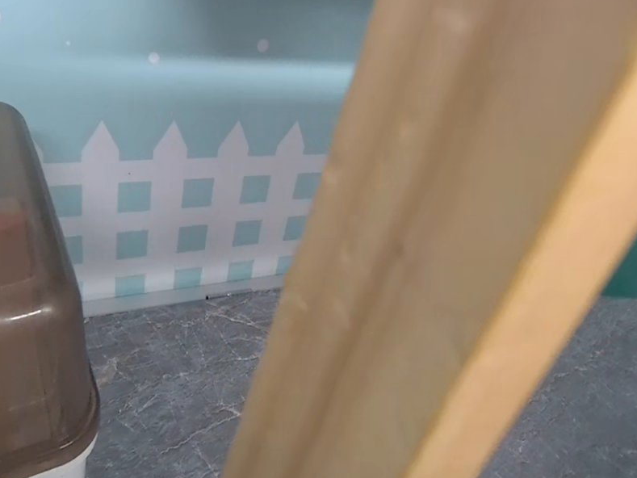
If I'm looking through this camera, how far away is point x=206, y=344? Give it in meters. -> 0.480 m
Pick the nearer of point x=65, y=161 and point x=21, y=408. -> point x=21, y=408
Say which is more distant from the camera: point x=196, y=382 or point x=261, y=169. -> point x=261, y=169
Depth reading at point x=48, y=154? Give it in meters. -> 0.407 m
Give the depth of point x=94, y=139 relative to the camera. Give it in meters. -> 0.420 m
